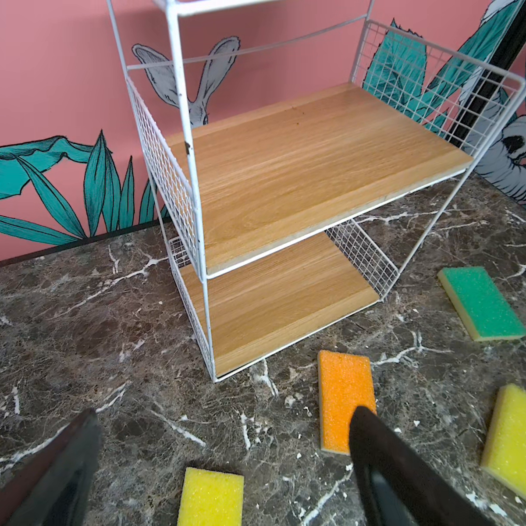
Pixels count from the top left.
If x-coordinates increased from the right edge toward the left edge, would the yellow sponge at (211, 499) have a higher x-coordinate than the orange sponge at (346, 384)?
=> yes
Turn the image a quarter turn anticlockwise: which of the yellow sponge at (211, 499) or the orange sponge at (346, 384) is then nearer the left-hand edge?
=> the orange sponge
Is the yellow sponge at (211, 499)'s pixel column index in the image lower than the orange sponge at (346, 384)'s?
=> yes
